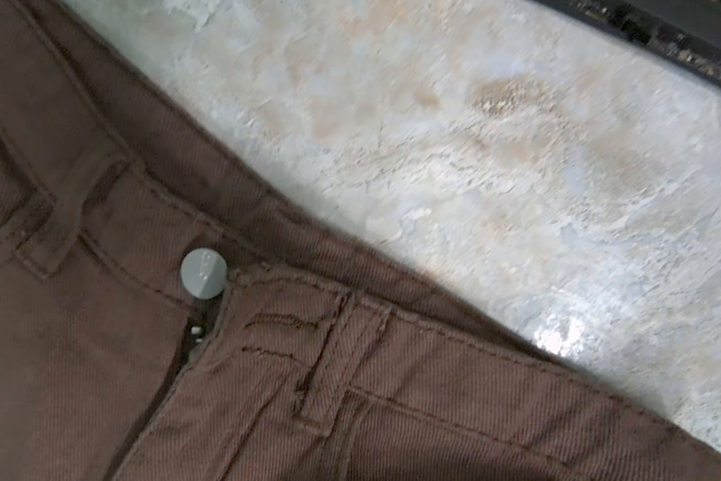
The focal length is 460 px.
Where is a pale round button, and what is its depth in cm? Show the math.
Pixel: (200, 266)
Endpoints: (203, 248), (203, 299)
Size in pixels = 299 - 248 = 51 px
True size ≈ 1.7 cm
Depth = focal length × true size / size in pixels = 460 × 1.7 / 51 = 15.3 cm
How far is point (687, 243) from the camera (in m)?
0.158
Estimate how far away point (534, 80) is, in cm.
15.6
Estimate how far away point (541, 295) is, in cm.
16.6
